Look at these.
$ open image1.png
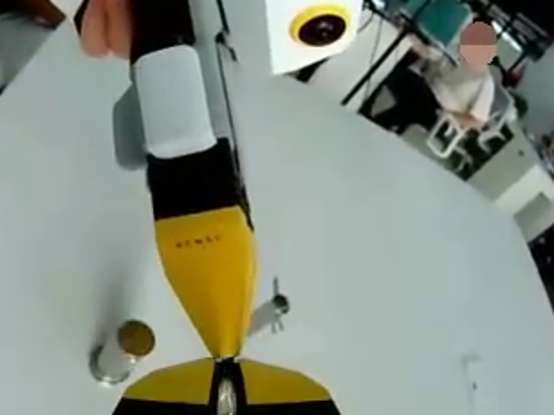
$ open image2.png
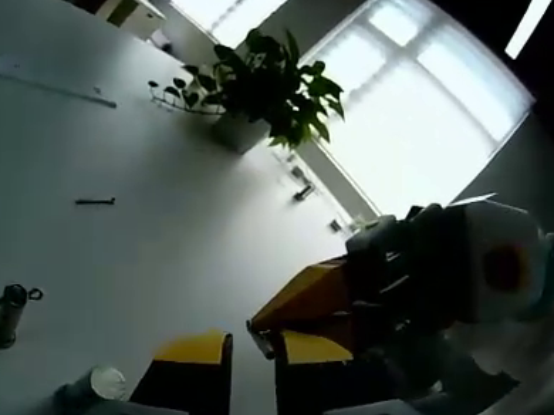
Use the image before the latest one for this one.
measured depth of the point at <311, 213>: 16.2in
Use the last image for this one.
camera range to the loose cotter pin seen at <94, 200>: 10.8in
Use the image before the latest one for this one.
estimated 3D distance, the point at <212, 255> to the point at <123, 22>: 4.3in
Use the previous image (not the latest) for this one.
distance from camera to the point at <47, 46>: 13.1in
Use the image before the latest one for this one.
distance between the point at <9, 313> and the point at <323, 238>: 11.8in
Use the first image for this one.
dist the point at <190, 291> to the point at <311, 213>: 12.3in
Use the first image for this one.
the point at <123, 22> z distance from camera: 5.6in
